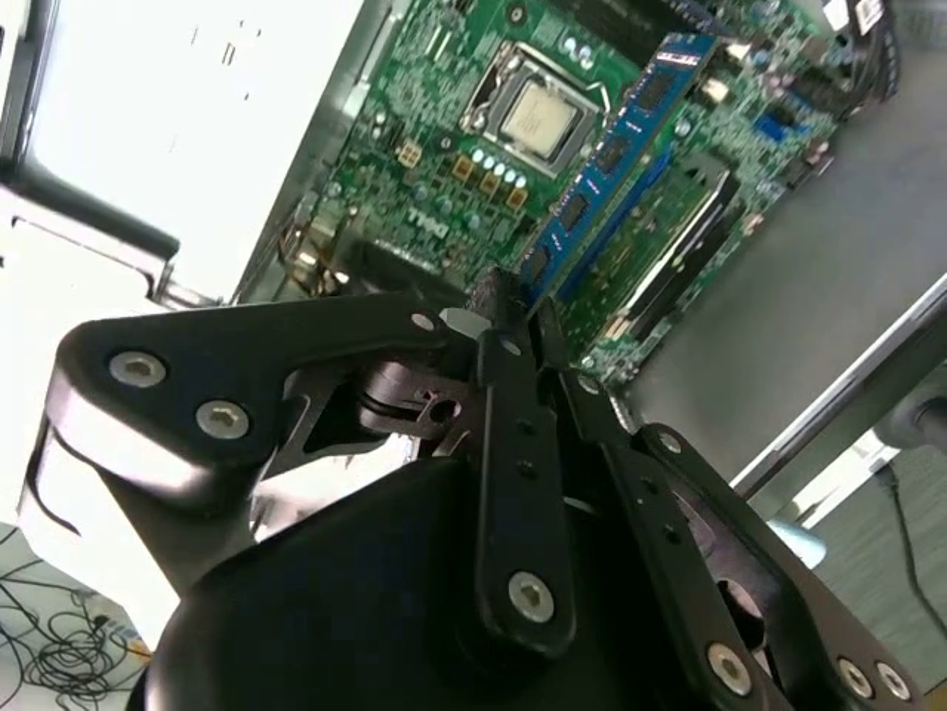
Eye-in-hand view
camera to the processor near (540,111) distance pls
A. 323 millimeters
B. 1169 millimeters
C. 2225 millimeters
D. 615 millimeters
A
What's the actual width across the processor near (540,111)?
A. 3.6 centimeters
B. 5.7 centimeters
A
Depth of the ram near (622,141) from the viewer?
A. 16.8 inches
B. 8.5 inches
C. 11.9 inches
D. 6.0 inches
D
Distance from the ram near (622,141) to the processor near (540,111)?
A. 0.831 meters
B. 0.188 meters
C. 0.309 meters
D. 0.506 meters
B
